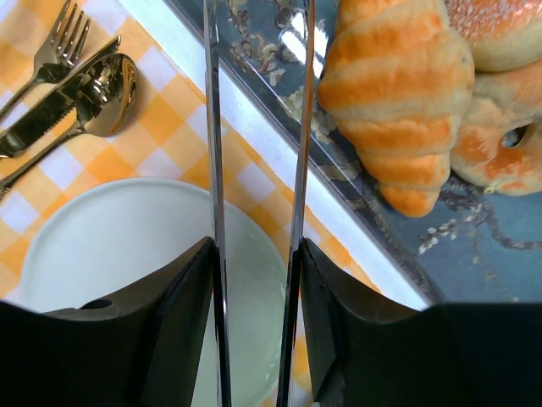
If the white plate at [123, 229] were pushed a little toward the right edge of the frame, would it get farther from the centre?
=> No
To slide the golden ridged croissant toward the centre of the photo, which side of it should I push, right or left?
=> Right
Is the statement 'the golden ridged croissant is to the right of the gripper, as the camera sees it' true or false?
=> True
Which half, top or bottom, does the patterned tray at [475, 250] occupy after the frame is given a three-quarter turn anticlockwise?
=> Bottom
